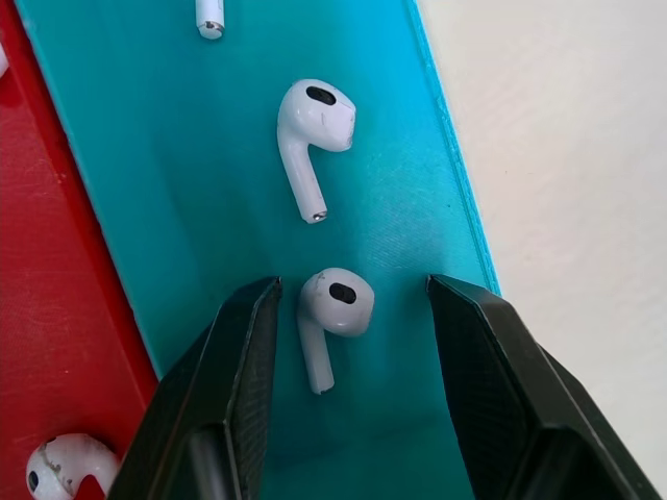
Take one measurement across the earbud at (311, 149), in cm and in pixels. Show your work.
True size ~ 3.0 cm
Opposite edges: (300, 214), (323, 81)
Size in pixels = sqrt((323 - 300)**2 + (214 - 81)**2) = 135 px
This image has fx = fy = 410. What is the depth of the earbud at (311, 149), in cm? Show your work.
Depth = focal length * true size / size in pixels = 410 * 3.0 / 135 = 9.1 cm
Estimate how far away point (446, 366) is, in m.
0.086
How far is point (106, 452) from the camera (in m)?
0.108
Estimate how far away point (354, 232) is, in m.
0.103
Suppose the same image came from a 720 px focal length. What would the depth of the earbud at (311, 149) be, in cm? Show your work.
Depth = focal length * true size / size in pixels = 720 * 3.0 / 135 = 16.0 cm
